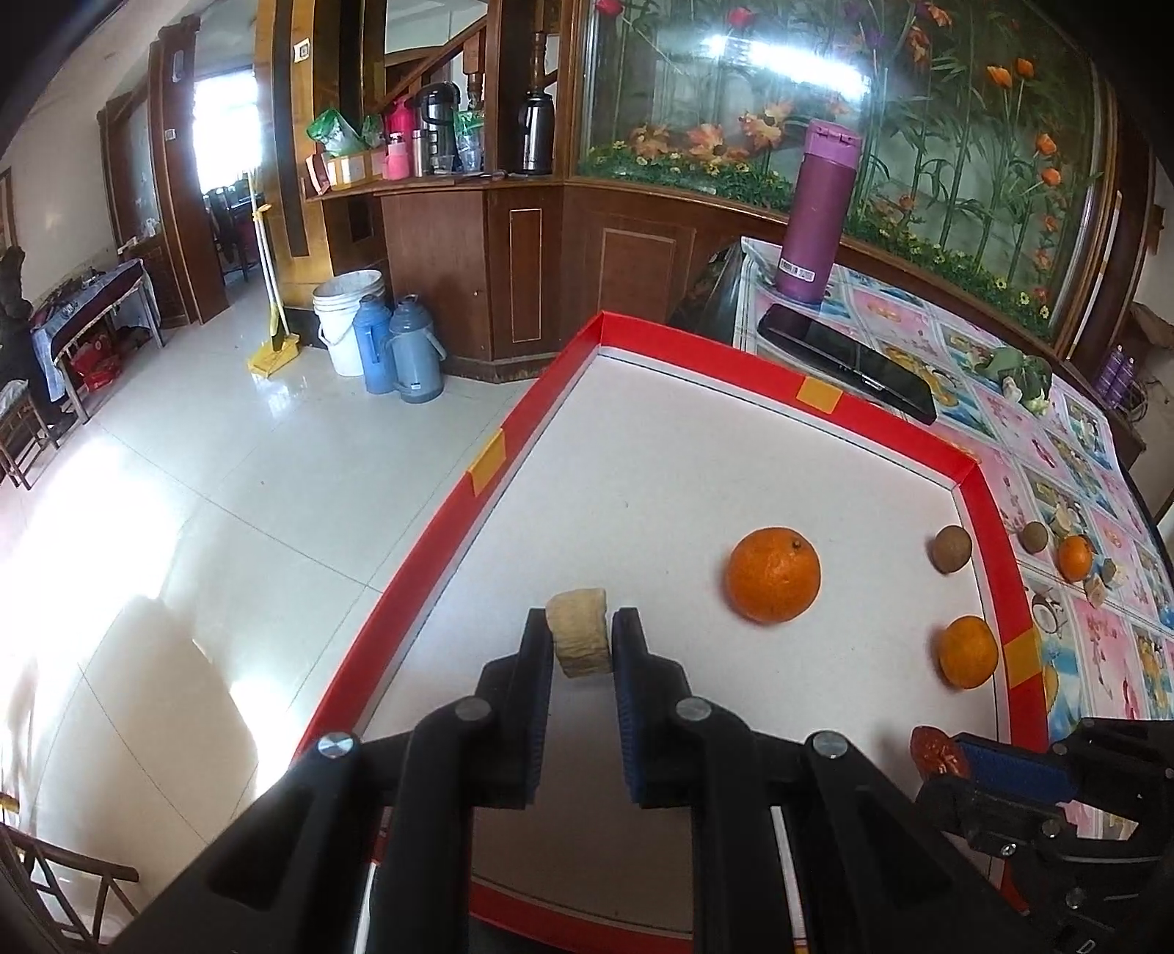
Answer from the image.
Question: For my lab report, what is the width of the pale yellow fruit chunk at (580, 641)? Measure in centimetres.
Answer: 1.4 cm

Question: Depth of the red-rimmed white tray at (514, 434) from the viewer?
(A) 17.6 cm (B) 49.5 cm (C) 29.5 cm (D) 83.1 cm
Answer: A

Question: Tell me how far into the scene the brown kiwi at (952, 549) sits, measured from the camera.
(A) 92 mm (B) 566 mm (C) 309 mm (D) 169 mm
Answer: D

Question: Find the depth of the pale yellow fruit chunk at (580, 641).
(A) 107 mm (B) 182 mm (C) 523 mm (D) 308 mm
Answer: A

